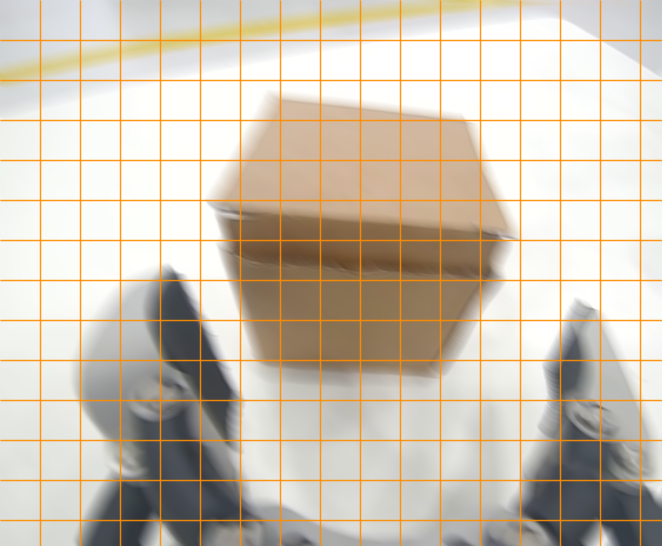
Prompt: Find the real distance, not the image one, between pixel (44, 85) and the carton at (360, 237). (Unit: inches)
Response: ~72.6 inches

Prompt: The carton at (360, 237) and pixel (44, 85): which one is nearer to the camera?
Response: The carton at (360, 237)

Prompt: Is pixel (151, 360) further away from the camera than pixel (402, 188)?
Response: No

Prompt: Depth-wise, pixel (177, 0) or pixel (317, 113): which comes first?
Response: Pixel (317, 113)

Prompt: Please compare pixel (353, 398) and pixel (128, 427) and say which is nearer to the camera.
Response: Pixel (128, 427)

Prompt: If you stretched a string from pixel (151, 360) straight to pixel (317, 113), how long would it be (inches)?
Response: ~4.2 inches

